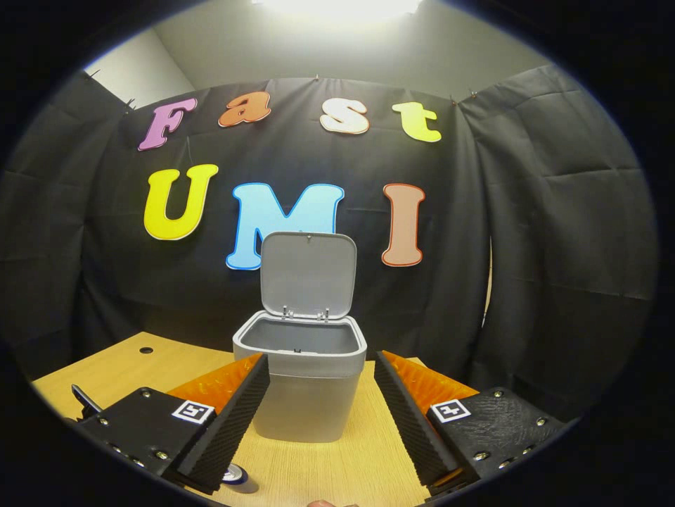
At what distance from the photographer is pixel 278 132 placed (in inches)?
26.42

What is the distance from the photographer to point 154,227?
593 millimetres

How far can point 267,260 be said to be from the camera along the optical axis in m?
0.424

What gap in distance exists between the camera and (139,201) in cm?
58.4

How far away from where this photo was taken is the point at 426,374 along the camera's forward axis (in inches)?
4.13

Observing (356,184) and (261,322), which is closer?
(261,322)

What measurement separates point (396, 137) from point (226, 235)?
2.344 ft

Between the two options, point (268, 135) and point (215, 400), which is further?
point (268, 135)

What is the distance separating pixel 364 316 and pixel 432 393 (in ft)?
2.103

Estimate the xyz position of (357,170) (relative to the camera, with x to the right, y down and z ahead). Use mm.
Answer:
(69, -308, 685)

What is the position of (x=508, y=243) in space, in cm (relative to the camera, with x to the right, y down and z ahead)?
(56.8, -4.3, 58.5)

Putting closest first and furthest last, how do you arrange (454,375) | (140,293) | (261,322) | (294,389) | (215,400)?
(215,400), (294,389), (261,322), (140,293), (454,375)

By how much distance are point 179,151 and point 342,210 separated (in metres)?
0.699

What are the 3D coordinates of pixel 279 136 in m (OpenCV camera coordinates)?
(-0.195, -0.470, 0.670)

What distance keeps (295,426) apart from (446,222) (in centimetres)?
78.3

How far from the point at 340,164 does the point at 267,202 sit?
0.274 metres

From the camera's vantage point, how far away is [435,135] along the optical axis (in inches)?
28.45

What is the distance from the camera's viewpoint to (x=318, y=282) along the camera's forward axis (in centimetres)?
43.8

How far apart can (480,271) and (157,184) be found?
122.4 cm

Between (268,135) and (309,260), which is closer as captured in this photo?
(309,260)

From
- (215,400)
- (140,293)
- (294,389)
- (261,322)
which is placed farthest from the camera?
(140,293)

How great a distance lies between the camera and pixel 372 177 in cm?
68.8

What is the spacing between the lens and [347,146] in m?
0.690
